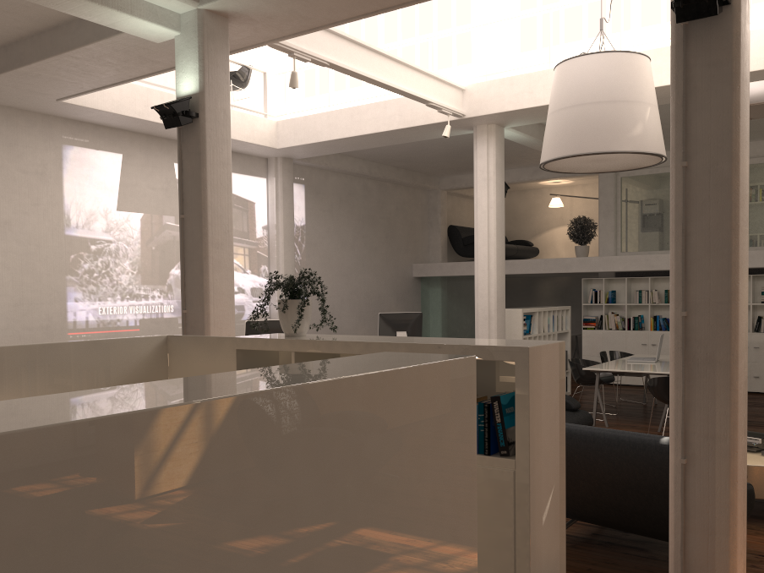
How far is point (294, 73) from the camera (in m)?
8.650
